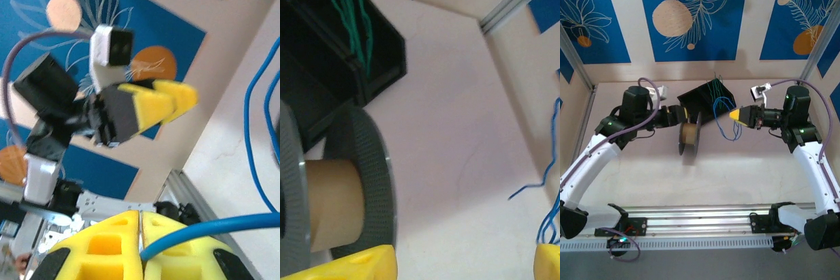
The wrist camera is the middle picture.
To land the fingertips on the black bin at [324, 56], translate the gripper 194 mm left, 39 mm up and 324 mm forward.
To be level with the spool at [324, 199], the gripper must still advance 122 mm.
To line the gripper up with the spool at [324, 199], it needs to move 121 mm left.
